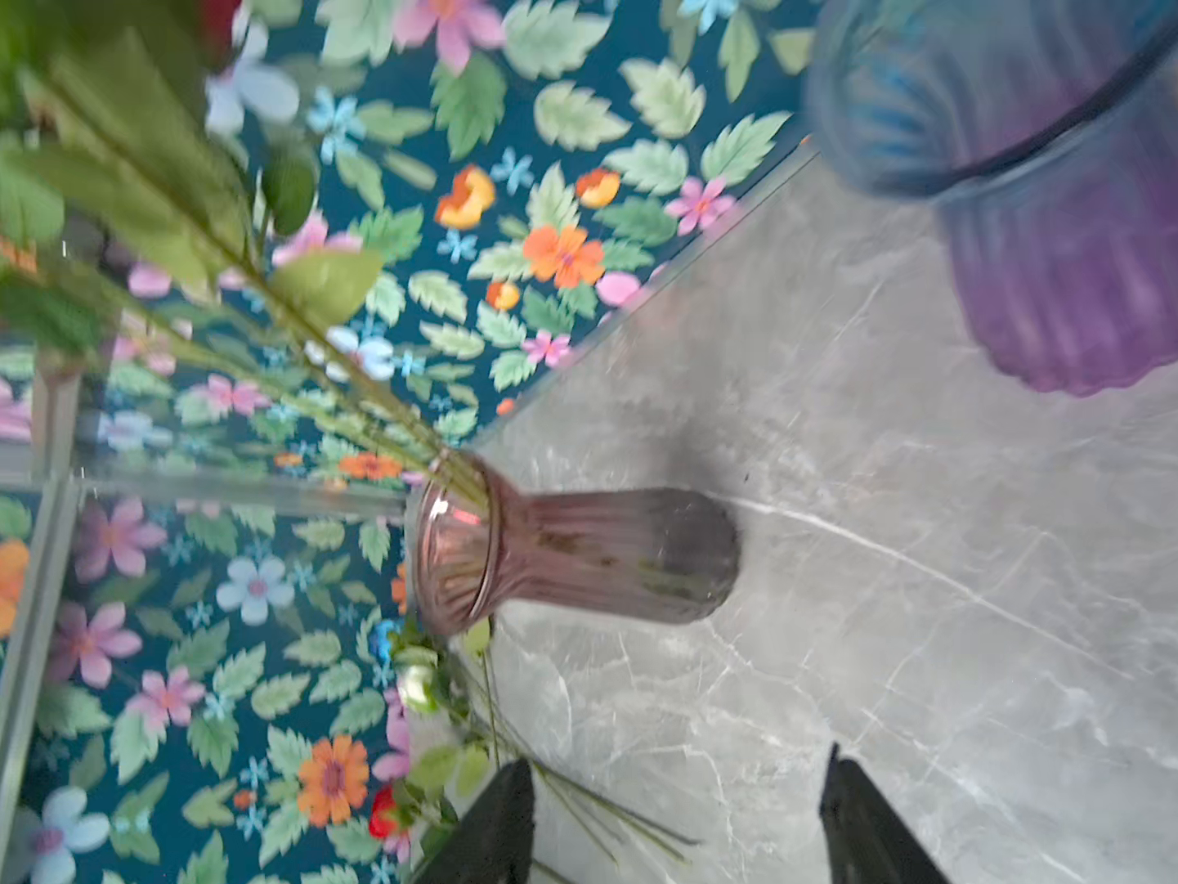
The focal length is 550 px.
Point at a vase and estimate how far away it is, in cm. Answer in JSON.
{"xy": [629, 554], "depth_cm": 36.5}
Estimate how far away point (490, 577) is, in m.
0.286
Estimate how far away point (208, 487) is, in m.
0.775
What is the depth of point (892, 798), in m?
0.335
